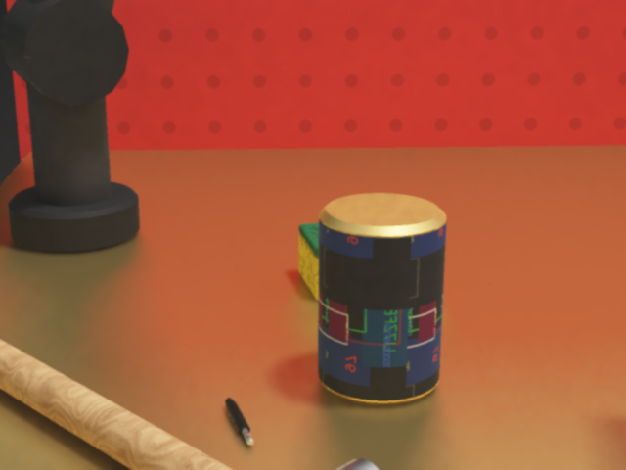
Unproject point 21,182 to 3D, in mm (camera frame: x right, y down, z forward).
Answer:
(-299, -54, 1064)

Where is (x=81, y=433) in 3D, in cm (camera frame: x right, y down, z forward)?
(-12.4, 10.6, 55.6)

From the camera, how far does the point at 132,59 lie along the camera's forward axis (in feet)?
3.81

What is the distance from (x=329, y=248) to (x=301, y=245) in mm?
205

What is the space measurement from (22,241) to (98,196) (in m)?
0.07

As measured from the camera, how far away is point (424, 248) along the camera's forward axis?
0.58 meters

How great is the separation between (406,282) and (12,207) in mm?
421

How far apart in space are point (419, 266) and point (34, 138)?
410mm

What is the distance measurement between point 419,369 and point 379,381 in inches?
0.98

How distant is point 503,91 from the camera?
1193mm

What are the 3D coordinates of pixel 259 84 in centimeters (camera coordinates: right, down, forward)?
(-6.0, -16.9, 117.7)

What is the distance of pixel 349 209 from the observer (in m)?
0.61

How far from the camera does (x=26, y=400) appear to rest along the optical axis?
1.944ft

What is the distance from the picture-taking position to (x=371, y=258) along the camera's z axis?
57.9 cm

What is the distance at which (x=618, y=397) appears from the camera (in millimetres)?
624

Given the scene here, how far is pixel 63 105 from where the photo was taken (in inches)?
33.05

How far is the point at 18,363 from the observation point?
606 mm

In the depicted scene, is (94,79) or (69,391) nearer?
(69,391)

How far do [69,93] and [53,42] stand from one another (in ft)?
0.14
